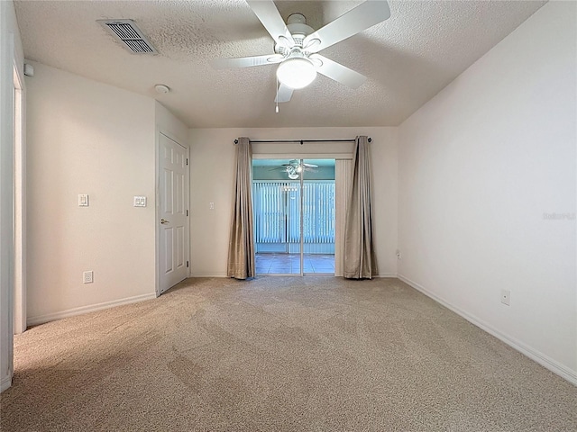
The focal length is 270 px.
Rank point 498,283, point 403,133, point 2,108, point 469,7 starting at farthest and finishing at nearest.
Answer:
point 403,133 → point 498,283 → point 469,7 → point 2,108

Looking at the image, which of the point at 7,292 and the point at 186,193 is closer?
the point at 7,292

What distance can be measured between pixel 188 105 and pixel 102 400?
309cm

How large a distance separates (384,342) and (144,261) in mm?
2718

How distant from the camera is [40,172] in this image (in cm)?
249

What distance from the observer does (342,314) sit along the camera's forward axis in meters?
2.69

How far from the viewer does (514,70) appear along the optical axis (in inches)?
80.0

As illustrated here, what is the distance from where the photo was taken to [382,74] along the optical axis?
2.63 metres

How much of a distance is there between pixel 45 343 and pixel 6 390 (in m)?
0.63

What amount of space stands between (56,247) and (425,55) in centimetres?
382

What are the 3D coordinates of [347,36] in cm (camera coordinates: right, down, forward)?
(37, -112, 167)

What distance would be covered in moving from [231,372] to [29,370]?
1.29 meters

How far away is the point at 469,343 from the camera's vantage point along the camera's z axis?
2.08 meters

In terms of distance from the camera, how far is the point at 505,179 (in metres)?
2.12

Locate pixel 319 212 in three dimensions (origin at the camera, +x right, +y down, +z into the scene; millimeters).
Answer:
(562, -57, 4840)

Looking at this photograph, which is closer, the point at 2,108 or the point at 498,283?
the point at 2,108

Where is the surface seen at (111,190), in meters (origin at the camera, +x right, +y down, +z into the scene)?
(-1.92, -0.28, 2.91)

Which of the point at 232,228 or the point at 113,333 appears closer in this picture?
the point at 113,333

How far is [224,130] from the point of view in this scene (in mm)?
4285

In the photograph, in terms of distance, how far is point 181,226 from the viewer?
4051mm

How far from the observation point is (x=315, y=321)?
8.23 feet

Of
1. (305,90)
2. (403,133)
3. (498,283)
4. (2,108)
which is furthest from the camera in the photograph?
(403,133)

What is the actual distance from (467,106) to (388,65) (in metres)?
0.87
